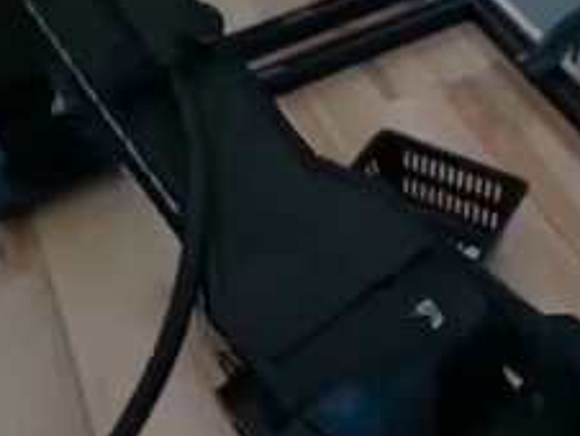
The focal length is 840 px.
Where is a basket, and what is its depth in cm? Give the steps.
Pixel: (465, 193)
Edge pixels: (369, 141), (508, 225)
Size in pixels = √((508 − 369)² + (225 − 141)²) = 162 px
Actual size ≈ 10.9 cm
Depth = focal length × actual size ÷ size in pixels = 840 × 10.9 ÷ 162 = 56.5 cm
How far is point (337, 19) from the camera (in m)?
0.723
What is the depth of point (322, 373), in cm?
21.6
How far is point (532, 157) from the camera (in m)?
0.617
